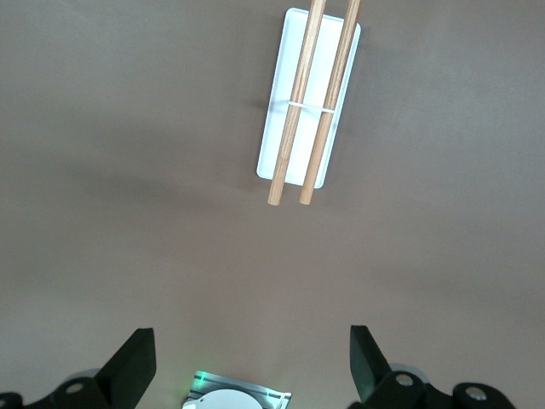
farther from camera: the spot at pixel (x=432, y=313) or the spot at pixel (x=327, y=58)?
The spot at pixel (x=432, y=313).

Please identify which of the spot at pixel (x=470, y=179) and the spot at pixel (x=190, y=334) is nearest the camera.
The spot at pixel (x=470, y=179).

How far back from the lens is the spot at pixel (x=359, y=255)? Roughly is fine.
0.56 m.

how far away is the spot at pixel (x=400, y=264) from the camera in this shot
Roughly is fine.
0.56 m.

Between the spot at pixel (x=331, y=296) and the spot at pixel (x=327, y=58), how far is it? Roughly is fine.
0.39 m.

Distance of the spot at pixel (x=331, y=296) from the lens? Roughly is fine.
0.58 m.

